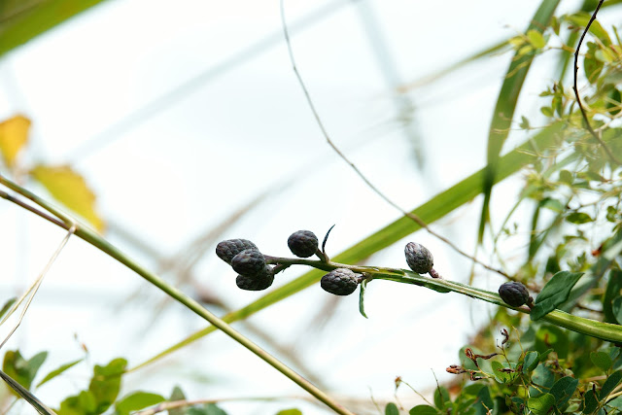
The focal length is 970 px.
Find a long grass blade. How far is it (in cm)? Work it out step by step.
Pixel: (391, 230)
Edge pixels: (131, 370), (563, 125)
Span in the image = sqrt((563 - 131)^2 + (370 - 125)^2) = 497 px
Actual span: about 19.2 cm
Distance from the camera = focal length * actual span / span in the image = 970 * 19.2 / 497 = 37.5 cm
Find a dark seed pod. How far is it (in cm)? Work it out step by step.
Pixel: (232, 249)
Edge pixels: (216, 254), (252, 242)
Span in the image = sqrt((252 - 216)^2 + (254 - 242)^2) = 38 px
Actual span: about 1.1 cm
Distance from the camera = focal length * actual span / span in the image = 970 * 1.1 / 38 = 28.1 cm
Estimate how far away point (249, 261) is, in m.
0.260
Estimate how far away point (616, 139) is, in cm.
32.8
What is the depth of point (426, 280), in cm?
26.9
